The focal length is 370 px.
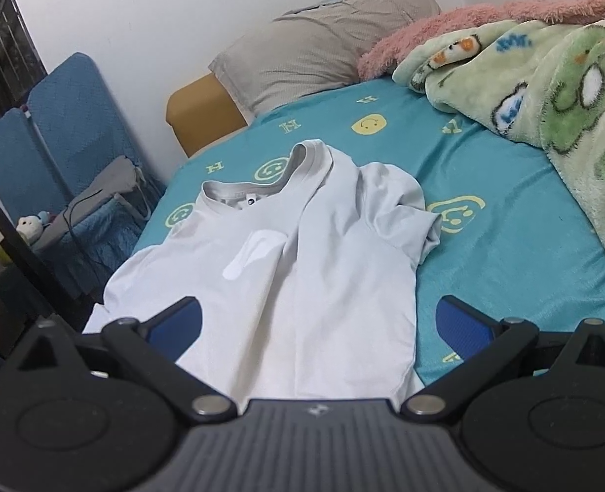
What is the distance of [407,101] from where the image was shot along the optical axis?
0.675 metres

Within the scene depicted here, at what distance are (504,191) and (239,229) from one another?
0.351m

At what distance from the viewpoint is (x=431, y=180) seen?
461 mm

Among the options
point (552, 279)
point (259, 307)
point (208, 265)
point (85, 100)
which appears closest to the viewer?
point (552, 279)

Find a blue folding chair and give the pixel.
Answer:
(53, 143)

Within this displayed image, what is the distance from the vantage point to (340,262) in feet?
1.160

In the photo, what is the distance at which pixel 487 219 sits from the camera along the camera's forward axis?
35.7 centimetres

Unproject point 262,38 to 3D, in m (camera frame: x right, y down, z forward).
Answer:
(-0.120, -0.579, 0.913)

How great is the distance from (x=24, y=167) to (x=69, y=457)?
1628mm

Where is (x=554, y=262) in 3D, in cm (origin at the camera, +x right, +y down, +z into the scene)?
(22.5, 2.0, 27.3)

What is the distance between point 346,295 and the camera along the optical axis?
0.321 metres

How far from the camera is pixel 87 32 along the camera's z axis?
981 mm

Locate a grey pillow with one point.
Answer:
[314, 44]

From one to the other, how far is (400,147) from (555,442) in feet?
1.790

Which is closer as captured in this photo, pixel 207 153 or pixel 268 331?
pixel 268 331

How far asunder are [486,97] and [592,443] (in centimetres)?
52.9

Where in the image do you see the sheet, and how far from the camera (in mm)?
[502, 252], 317 mm

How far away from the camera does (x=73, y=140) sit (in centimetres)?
115.7

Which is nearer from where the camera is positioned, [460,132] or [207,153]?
[460,132]

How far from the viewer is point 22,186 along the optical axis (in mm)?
1202
